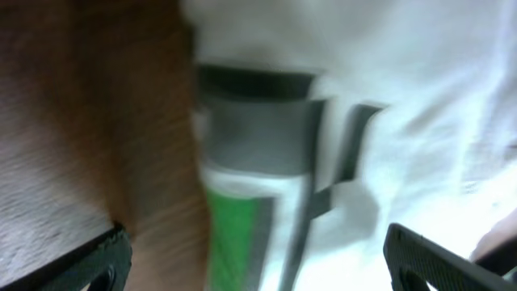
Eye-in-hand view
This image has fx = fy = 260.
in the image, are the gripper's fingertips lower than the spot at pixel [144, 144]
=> Yes.
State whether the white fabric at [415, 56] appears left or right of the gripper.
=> Right.
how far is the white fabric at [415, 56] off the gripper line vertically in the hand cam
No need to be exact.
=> Up: 0.06m.
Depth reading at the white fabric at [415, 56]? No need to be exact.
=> 0.11m.
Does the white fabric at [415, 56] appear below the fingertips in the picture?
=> No.
